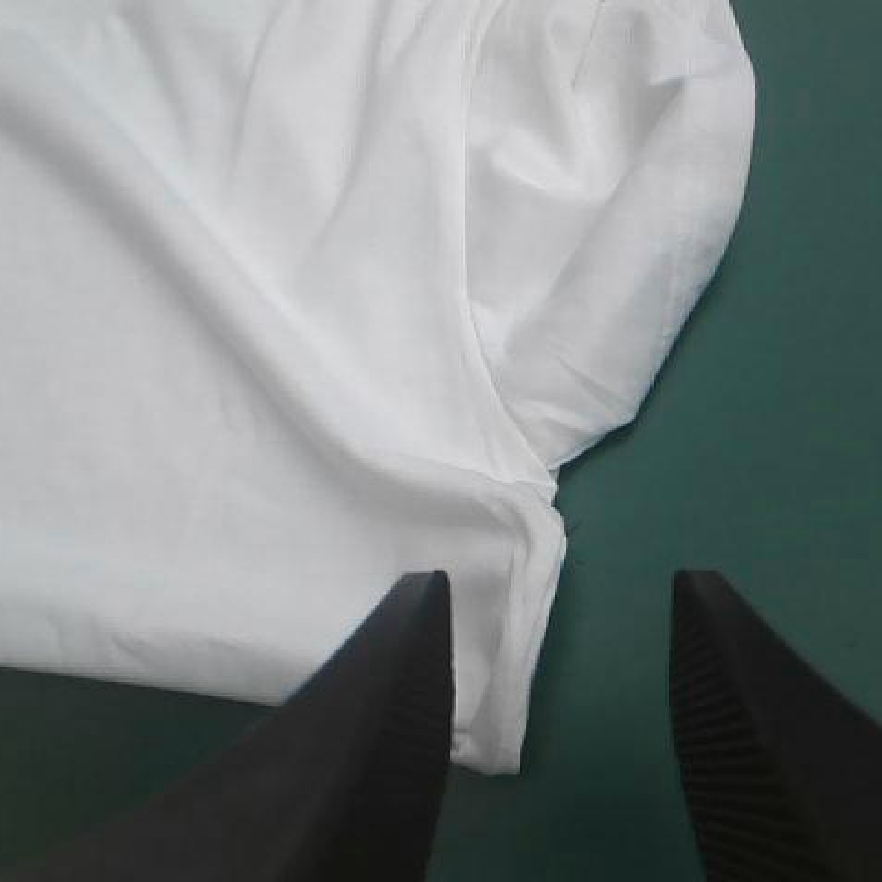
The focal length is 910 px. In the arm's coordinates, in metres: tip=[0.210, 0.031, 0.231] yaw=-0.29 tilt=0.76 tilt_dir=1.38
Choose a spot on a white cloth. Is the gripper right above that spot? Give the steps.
White cloth: at (318, 271)
Spot straight below the gripper: (591, 713)
Error right in the image ≈ -0.096 m
Error up in the image ≈ 0.147 m
Image right, in the arm's axes = (cos(yaw), sin(yaw)) = (cos(-0.29), sin(-0.29)) = (0.958, -0.286)
Image up, in the arm's axes = (-sin(yaw), cos(yaw)) = (0.286, 0.958)
Move = error right · image right + error up · image up = -0.096 · (0.958, -0.286) + 0.147 · (0.286, 0.958) = (-0.050, 0.168) m
Target = tip + move = (0.210, 0.031) + (-0.050, 0.168) = (0.160, 0.199) m
Length of the move = √((-0.050)² + 0.168²) = 0.175 m
Lined up (within 0.02 m)? 0.175 ≥ 0.02, so no
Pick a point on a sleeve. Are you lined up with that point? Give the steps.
Sleeve: at (612, 105)
Spot straight below the gripper: (591, 713)
Error right in the image ≈ 0.009 m
Error up in the image ≈ 0.211 m
Image right, in the arm's axes = (cos(yaw), sin(yaw)) = (cos(-0.29), sin(-0.29)) = (0.958, -0.286)
Image up, in the arm's axes = (-sin(yaw), cos(yaw)) = (0.286, 0.958)
Move = error right · image right + error up · image up = 0.009 · (0.958, -0.286) + 0.211 · (0.286, 0.958) = (0.069, 0.200) m
Target = tip + move = (0.210, 0.031) + (0.069, 0.200) = (0.279, 0.231) m
Length of the move = √(0.069² + 0.200²) = 0.212 m
Lined up (within 0.02 m)? 0.212 ≥ 0.02, so no
